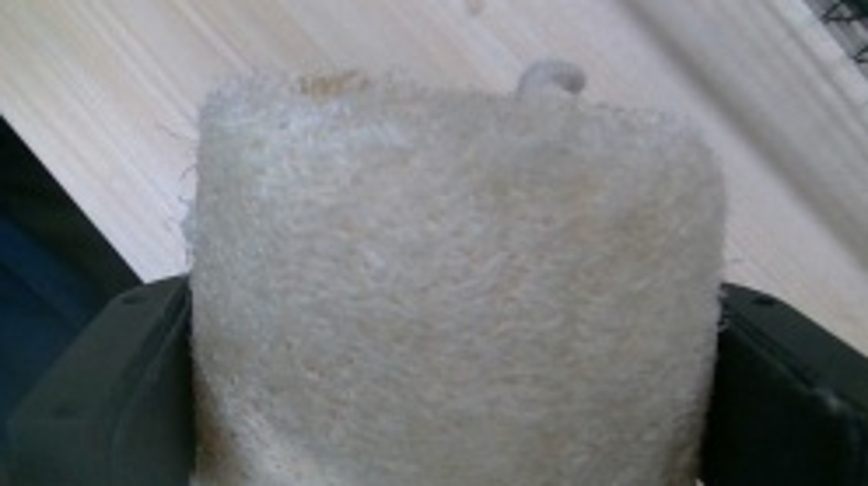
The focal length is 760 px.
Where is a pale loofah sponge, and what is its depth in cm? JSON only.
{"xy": [456, 274], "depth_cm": 6.8}
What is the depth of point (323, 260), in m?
0.07
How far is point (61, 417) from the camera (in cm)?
6.6
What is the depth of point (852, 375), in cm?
7.3
